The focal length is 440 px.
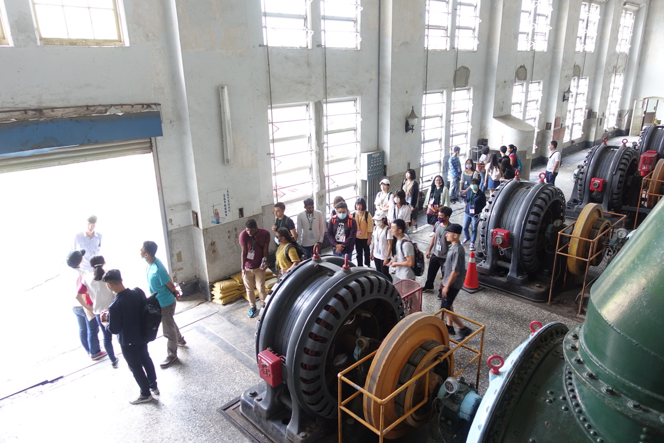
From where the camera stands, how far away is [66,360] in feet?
20.4

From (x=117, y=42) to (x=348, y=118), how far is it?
5.08 m

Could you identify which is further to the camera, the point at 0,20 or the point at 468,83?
the point at 468,83

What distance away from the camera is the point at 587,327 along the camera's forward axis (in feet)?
7.30

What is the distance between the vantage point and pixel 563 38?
54.7 feet

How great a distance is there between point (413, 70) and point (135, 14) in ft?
22.0

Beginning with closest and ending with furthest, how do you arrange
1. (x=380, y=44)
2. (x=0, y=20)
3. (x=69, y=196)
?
(x=0, y=20) < (x=69, y=196) < (x=380, y=44)

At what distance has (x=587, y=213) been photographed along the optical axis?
7.01 m

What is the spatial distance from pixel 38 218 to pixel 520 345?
863 cm

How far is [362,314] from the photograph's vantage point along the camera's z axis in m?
4.56

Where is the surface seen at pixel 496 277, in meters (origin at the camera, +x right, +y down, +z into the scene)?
(2.99, 1.01, 7.98)

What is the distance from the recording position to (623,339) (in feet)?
6.37

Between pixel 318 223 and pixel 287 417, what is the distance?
3752 mm

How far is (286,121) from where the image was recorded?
877 centimetres

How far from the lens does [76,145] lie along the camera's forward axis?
20.2 feet

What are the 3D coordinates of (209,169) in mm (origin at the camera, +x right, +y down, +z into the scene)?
(-2057, -882, 7410)

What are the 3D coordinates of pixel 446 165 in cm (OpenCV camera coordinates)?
(341, -167, 1310)

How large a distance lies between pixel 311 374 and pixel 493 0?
1322 centimetres

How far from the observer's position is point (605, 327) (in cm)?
204

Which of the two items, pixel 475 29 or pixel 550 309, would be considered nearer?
pixel 550 309

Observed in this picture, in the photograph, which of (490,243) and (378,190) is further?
(378,190)

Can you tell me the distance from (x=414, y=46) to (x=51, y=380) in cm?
990

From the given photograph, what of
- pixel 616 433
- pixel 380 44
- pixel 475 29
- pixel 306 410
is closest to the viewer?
pixel 616 433
